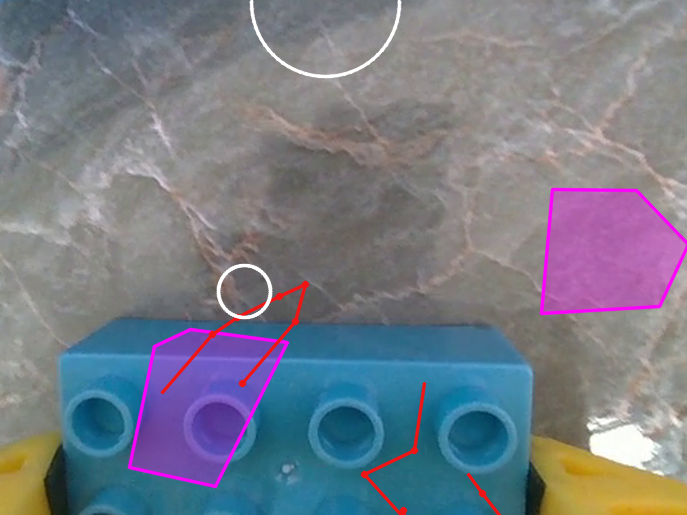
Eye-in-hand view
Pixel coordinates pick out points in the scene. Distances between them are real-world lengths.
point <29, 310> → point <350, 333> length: 55 millimeters
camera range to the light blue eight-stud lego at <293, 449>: 81 millimeters
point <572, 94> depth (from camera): 92 millimeters
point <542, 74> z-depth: 92 millimeters
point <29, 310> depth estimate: 98 millimeters
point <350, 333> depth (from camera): 92 millimeters
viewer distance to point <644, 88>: 92 millimeters
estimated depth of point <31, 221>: 96 millimeters
